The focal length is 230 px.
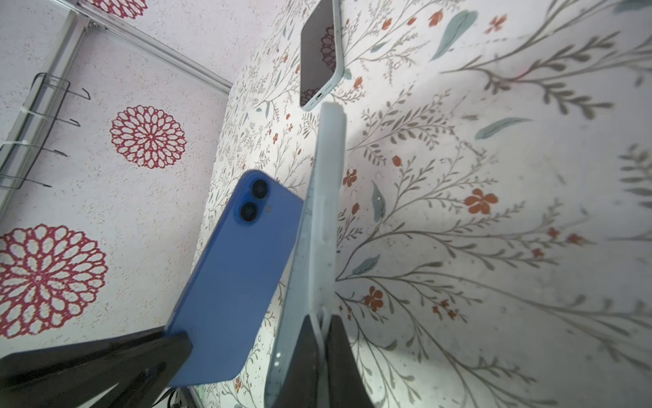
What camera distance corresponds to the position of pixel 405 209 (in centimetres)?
15.6

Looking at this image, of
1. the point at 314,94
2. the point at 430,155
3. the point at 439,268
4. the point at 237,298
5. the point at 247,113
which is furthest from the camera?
the point at 247,113

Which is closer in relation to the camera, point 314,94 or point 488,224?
point 488,224

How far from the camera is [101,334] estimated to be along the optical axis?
1.722 ft

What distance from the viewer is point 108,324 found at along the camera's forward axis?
535mm

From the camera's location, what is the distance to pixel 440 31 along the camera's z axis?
0.167m

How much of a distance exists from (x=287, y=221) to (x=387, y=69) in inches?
5.95

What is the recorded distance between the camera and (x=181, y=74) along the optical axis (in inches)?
28.32

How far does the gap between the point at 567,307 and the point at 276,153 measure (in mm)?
324

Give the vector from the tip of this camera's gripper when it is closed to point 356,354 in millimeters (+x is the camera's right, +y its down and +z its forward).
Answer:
(24, 52, 65)

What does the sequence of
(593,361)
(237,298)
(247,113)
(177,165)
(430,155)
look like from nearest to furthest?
1. (593,361)
2. (430,155)
3. (237,298)
4. (247,113)
5. (177,165)

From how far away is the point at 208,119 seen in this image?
0.753 m

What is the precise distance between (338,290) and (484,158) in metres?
0.133

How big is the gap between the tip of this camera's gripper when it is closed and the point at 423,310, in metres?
0.071

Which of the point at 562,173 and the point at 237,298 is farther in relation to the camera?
the point at 237,298

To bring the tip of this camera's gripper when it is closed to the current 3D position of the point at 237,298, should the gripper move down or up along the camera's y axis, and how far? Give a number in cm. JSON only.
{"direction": "down", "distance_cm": 2.0}

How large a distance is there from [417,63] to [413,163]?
0.078 metres

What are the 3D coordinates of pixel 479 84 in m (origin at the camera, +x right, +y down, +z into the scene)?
(0.093, -0.064, 0.137)

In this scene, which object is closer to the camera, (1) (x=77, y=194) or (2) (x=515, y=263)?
(2) (x=515, y=263)

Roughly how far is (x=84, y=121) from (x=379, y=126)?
0.745 meters

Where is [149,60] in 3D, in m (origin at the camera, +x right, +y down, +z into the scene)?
(-0.514, -0.380, 0.669)

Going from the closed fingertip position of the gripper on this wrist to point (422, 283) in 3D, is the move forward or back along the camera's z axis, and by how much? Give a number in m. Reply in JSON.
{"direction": "forward", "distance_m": 0.042}

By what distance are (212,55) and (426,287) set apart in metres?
0.819

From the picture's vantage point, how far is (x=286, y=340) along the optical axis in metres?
0.126

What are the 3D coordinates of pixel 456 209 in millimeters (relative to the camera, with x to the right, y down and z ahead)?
(76, 6, 131)

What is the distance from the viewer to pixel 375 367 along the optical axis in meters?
0.146

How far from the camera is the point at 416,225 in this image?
14.7cm
